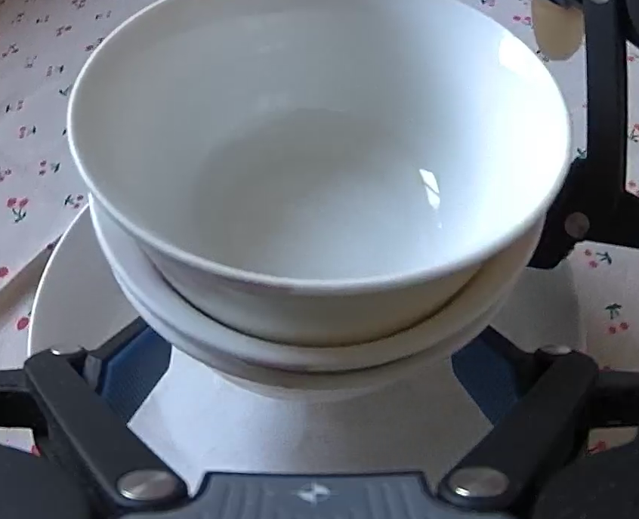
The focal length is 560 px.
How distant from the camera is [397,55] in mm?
146

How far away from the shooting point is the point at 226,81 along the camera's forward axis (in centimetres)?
14.7

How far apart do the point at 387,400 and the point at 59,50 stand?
1.051 feet

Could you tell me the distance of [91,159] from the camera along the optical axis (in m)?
0.105

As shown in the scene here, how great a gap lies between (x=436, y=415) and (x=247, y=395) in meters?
0.065

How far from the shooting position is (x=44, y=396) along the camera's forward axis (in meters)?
0.083

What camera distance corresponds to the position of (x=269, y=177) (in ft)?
0.498

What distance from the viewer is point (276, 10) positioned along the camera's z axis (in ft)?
0.474

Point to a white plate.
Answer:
(71,306)

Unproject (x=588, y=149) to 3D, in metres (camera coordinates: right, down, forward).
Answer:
(0.069, -0.027, 0.131)

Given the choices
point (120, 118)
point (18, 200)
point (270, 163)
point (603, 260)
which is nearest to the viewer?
point (120, 118)

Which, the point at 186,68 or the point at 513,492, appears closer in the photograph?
the point at 513,492

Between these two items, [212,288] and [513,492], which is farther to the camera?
[212,288]

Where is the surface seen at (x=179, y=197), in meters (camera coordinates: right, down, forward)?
(-0.035, -0.015, 0.138)

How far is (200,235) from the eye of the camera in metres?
0.138

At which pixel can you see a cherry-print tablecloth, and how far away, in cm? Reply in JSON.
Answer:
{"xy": [17, 72], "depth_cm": 33.0}

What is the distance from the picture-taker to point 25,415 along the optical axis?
9.1 centimetres

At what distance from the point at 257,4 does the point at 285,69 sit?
0.020 m

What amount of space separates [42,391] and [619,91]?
14.3 cm
